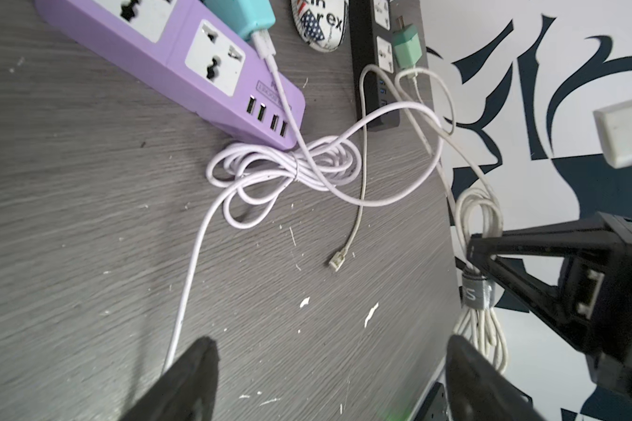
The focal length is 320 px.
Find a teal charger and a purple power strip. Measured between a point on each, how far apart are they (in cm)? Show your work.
Teal charger: at (238, 2), depth ≈ 20.1 cm
Purple power strip: at (168, 33), depth ≈ 17.2 cm
Difference across the image ≈ 4.3 cm
Depth difference = 20.1 - 17.2 = 2.9 cm
Total distance = sqrt(difference across the image^2 + depth difference^2) = sqrt(4.3^2 + 2.9^2) = 5.2 cm
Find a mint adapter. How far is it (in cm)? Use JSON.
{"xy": [406, 42], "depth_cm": 42.3}
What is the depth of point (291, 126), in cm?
23.8
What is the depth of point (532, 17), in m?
0.511
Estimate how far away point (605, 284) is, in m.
0.172
